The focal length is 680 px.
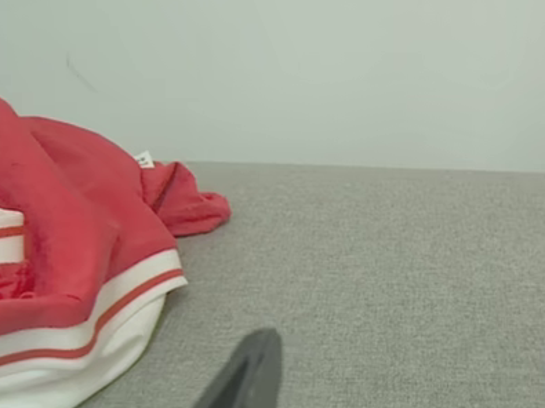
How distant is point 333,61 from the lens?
639 millimetres

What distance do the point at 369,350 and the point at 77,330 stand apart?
109 mm

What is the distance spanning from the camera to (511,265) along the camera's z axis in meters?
0.316

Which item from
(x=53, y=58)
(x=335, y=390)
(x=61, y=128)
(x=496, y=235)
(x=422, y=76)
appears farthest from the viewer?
(x=53, y=58)

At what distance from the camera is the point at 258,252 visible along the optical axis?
35.7cm

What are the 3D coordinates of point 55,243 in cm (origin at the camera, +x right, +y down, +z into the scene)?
(-8.0, 1.6, 27.6)

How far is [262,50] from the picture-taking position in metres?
0.650

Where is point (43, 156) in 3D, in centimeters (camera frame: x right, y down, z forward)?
(-9.2, -1.8, 30.9)

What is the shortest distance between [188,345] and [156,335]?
18 mm

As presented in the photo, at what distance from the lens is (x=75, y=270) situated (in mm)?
261

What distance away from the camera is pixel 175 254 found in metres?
0.320

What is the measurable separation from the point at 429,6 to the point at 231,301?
1.289 ft

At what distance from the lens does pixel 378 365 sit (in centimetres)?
25.9

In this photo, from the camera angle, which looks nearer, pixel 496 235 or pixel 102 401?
pixel 102 401

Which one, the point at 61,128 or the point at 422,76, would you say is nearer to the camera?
the point at 61,128

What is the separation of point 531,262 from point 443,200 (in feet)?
0.310

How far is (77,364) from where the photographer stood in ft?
0.818

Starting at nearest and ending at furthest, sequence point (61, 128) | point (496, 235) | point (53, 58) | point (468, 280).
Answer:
point (468, 280), point (496, 235), point (61, 128), point (53, 58)

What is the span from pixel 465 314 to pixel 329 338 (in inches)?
2.41

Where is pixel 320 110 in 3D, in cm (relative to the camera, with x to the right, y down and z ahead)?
(4.9, -8.6, 65.8)

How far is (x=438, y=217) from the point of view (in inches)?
14.91

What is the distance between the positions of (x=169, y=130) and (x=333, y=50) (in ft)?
0.585

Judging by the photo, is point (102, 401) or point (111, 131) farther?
point (111, 131)
